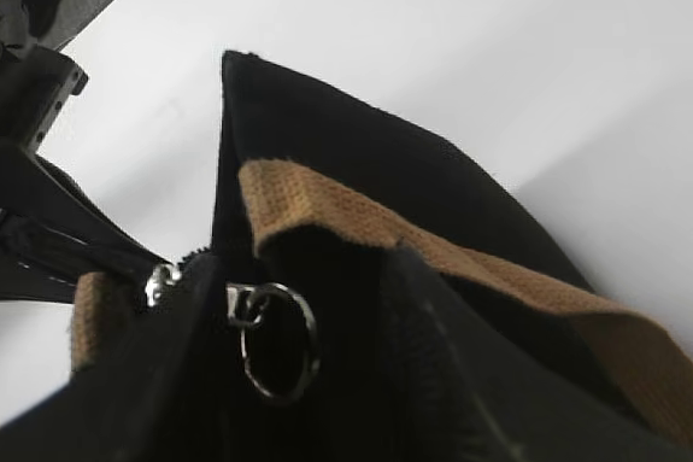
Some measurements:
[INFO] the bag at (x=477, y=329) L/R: right
